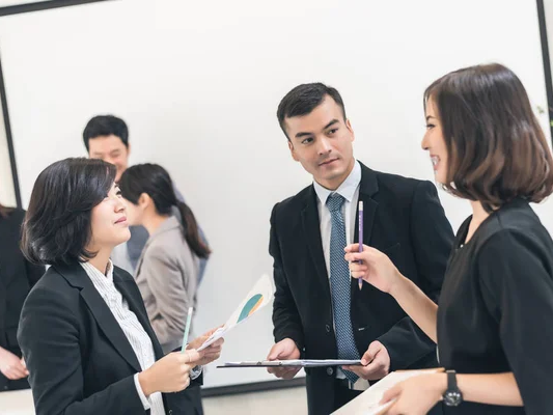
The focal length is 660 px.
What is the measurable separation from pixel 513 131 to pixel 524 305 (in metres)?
0.36

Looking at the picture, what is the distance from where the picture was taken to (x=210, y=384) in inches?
124

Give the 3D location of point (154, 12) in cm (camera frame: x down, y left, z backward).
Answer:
(-90, 56, -305)

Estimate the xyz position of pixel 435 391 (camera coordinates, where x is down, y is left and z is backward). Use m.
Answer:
(0.37, -0.31, -1.30)

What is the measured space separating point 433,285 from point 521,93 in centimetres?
95

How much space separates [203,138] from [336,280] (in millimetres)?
1121

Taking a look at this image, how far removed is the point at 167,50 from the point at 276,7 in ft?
1.77

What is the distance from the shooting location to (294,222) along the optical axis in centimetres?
243

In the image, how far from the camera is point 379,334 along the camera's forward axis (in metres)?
2.22

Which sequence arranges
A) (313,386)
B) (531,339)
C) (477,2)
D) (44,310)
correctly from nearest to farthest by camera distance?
1. (531,339)
2. (44,310)
3. (313,386)
4. (477,2)

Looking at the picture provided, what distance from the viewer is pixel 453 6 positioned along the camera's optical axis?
2.99m

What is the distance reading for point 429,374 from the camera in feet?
4.36

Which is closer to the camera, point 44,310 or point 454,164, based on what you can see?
point 454,164

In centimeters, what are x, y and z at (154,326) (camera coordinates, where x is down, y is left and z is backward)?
(53, 55, -297)

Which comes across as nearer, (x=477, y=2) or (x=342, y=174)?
(x=342, y=174)

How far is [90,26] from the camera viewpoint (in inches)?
121

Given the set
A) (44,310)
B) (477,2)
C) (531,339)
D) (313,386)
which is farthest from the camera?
(477,2)

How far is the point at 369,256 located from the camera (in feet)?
6.03

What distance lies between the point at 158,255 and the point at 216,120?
68cm

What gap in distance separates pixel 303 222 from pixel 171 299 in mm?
916

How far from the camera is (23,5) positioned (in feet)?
10.1

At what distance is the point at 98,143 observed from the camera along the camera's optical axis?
3094 mm

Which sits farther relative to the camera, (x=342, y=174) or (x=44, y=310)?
(x=342, y=174)
